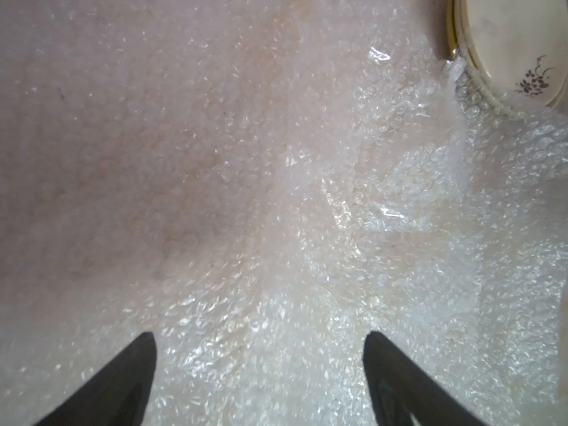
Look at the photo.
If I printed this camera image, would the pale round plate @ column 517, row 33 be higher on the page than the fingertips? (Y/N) Y.
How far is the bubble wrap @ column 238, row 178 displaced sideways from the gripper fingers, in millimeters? The side-to-side move that centers the gripper on the bubble wrap is 14 mm to the left.
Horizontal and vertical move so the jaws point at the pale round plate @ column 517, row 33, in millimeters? To center the pale round plate @ column 517, row 33 on the tool axis, the gripper moves 257 mm to the right and 129 mm up.
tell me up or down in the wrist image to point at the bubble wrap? In my own camera frame, to point at the bubble wrap I have to go up.
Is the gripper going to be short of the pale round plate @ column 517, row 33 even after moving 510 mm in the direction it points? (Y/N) N
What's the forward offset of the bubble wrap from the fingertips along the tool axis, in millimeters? Depth-wise, along the approach, the bubble wrap lies in front of the fingers by 89 mm.
